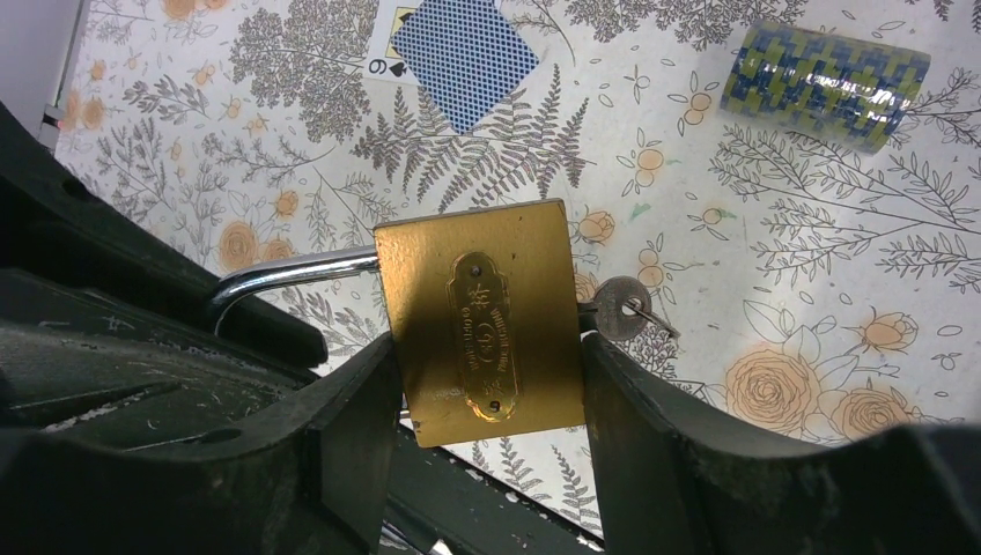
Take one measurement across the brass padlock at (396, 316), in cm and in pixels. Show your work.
Physical size ≈ 5.5 cm
Endpoints: (383, 225), (412, 421)
Size in pixels = sqrt((412 - 383)^2 + (421 - 225)^2) = 198 px
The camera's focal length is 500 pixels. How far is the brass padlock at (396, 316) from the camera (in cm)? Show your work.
Depth = focal length * physical size / size in pixels = 500 * 5.5 / 198 = 13.9 cm
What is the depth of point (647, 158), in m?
0.260
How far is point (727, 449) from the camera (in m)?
0.062
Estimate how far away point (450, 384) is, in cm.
13.7
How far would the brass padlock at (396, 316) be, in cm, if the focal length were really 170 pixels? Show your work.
Depth = focal length * physical size / size in pixels = 170 * 5.5 / 198 = 4.7 cm
